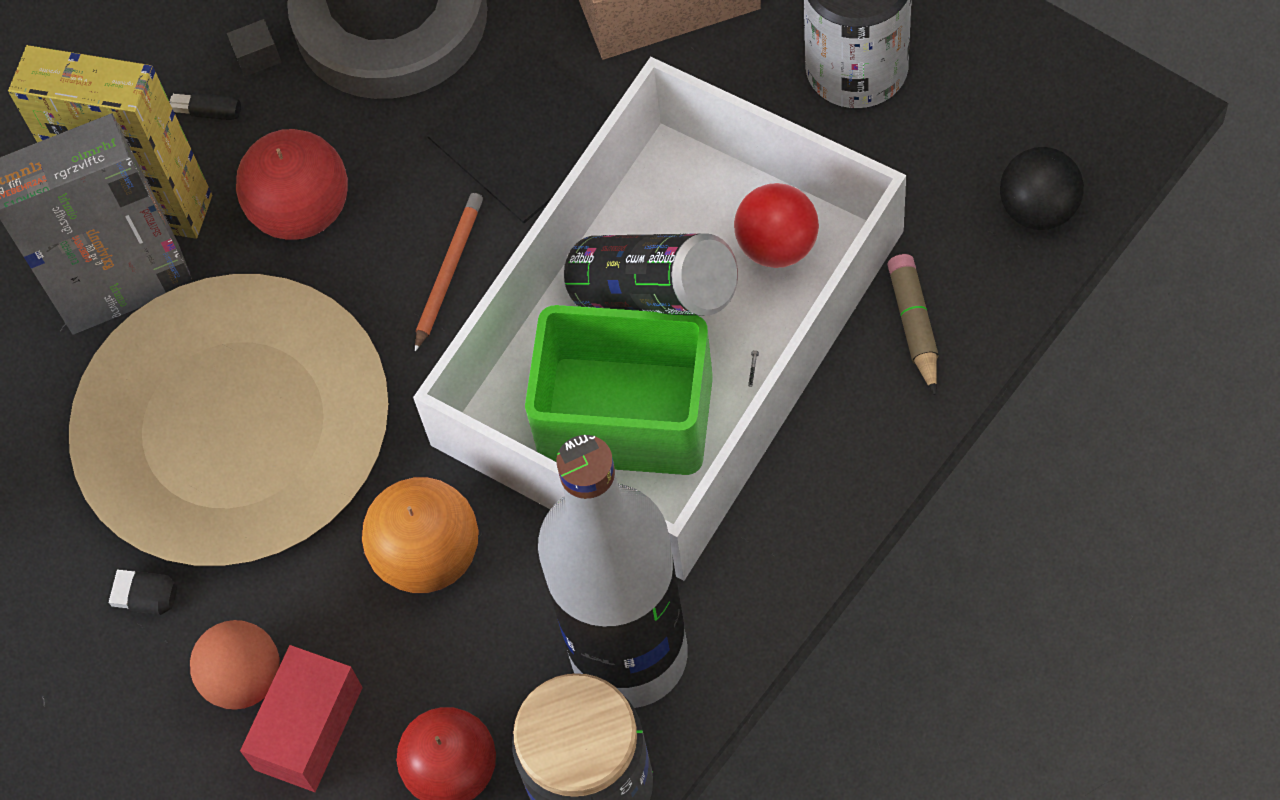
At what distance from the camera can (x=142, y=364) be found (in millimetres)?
1647

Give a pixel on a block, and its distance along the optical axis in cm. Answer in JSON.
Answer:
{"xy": [302, 718], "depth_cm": 149.3}

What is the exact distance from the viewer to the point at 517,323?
163.6cm

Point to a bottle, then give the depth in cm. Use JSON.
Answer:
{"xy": [612, 577], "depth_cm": 134.2}

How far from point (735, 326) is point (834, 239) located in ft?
0.315

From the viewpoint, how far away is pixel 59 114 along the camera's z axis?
1577mm

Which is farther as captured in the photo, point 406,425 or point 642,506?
point 406,425

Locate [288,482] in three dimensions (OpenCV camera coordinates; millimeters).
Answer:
(-237, 56, 1606)

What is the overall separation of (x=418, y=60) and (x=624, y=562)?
523 mm

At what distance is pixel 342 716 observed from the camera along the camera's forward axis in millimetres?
1520

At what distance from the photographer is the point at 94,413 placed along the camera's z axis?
1628mm

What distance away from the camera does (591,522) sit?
130.6 cm

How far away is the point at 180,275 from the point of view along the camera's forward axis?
166.4 cm

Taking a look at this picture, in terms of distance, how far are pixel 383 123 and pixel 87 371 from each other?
281 millimetres

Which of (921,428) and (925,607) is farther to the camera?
(925,607)

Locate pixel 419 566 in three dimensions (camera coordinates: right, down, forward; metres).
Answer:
(-0.140, 0.106, 1.515)

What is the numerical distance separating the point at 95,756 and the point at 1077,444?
1.070m

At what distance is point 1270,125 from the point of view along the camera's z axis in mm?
2393
